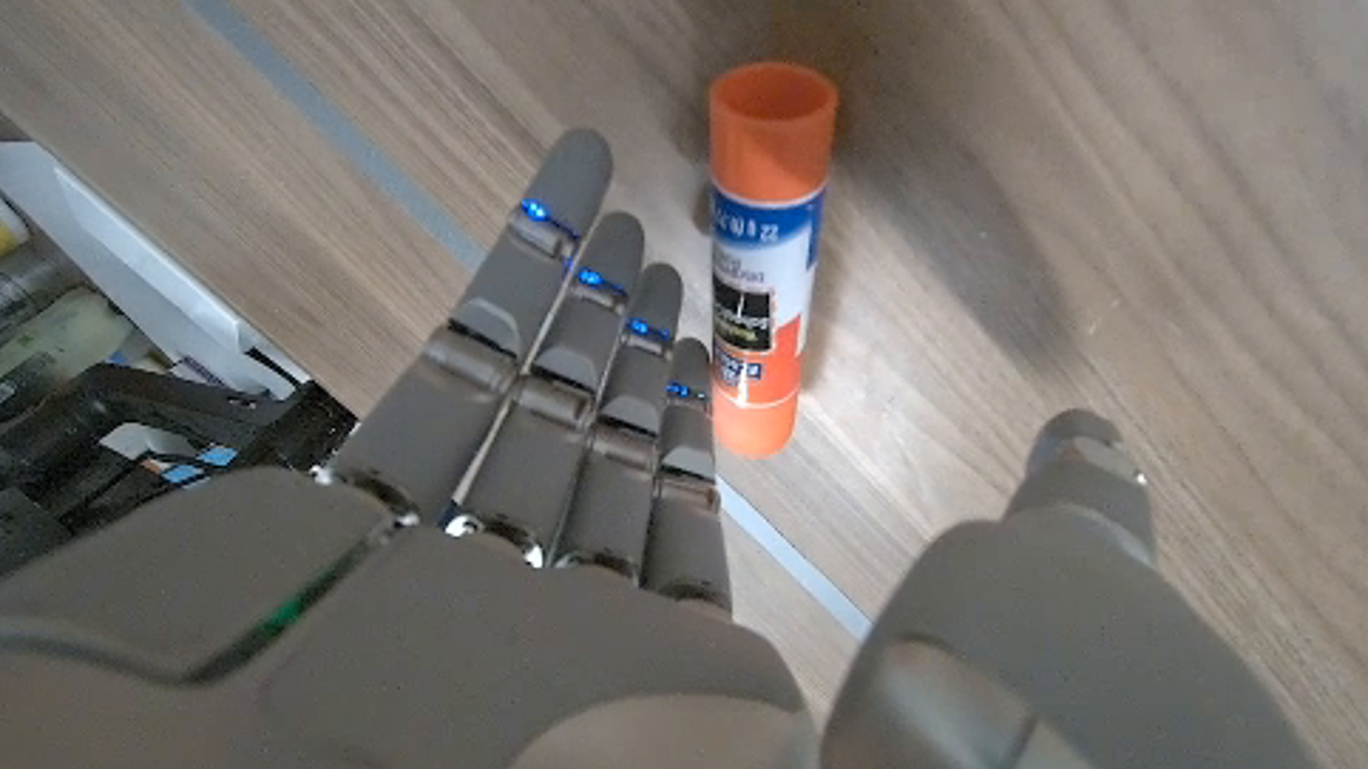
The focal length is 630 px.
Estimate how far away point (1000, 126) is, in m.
0.127
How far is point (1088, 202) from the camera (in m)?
0.129
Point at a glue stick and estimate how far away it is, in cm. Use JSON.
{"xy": [764, 256], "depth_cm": 13.8}
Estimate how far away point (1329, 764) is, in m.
0.205
